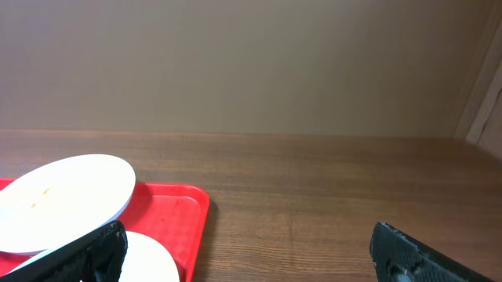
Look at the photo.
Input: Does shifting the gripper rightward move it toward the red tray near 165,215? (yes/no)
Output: no
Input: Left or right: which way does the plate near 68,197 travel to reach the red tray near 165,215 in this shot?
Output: right
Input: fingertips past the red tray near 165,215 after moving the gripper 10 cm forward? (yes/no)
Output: no
